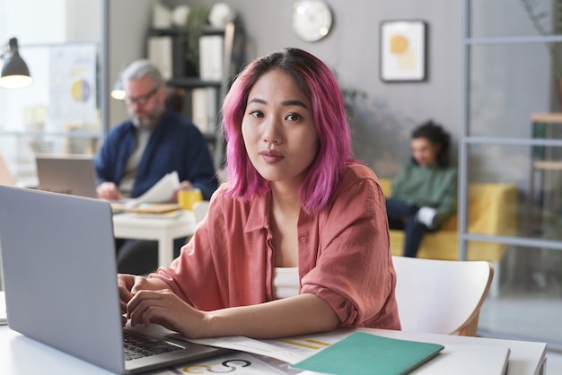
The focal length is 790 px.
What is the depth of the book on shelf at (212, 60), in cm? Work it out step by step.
Endpoints: (211, 35), (211, 80)
Real size ≈ 33.4 cm
Size in the image = 80 - 35 = 45 px
Depth = focal length × real size / size in the image = 790 × 33.4 / 45 = 586.4 cm
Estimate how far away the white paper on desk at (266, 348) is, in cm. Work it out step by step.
Endpoints: (172, 334), (351, 332)
Real size ≈ 27.4 cm
Size in the image = √((351 - 172)² + (334 - 332)²) = 179 px
Depth = focal length × real size / size in the image = 790 × 27.4 / 179 = 120.9 cm
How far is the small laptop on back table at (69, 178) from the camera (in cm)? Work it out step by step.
Endpoints: (37, 176), (95, 176)
Real size ≈ 22.6 cm
Size in the image = 95 - 37 = 58 px
Depth = focal length × real size / size in the image = 790 × 22.6 / 58 = 307.8 cm
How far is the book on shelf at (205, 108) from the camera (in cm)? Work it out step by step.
Endpoints: (205, 88), (205, 134)
Real size ≈ 34.9 cm
Size in the image = 134 - 88 = 46 px
Depth = focal length × real size / size in the image = 790 × 34.9 / 46 = 599.4 cm
